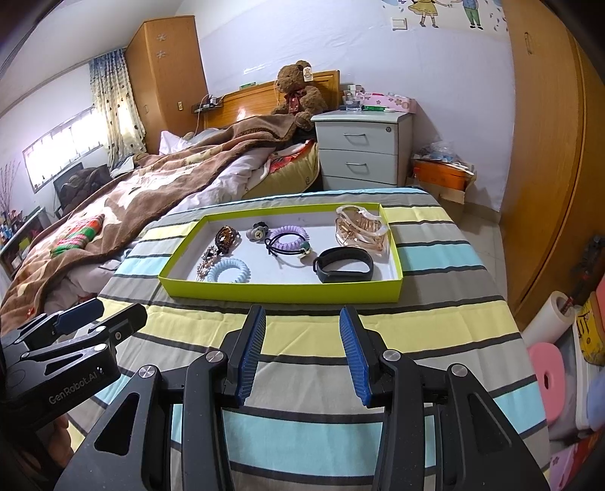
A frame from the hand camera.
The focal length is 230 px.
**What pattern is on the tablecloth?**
It has wide stripes in grey, yellow and light blue, with thin dark bands between them.

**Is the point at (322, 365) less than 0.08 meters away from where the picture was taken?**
No.

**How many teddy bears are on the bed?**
One

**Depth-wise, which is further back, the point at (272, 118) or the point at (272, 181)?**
The point at (272, 118).

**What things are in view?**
There is a tray of hair ties and bands on a cloth-covered table, with a bed, a teddy bear, a drawer cabinet, wardrobes, a curtain and a window behind it.

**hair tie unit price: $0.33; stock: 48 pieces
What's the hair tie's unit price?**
$0.33

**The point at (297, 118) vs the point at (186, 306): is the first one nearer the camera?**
No.

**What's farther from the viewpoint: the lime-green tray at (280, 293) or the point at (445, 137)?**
The point at (445, 137).

